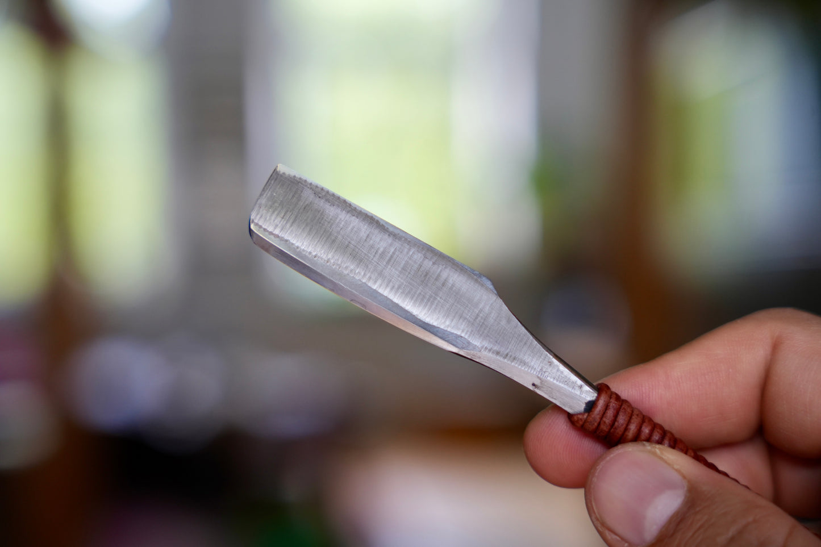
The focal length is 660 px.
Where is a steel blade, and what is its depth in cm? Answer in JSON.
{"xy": [406, 283], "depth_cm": 10.7}
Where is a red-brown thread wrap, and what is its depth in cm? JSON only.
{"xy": [630, 425], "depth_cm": 11.8}
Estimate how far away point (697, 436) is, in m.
0.164
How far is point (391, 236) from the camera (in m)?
0.108
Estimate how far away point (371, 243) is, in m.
0.107
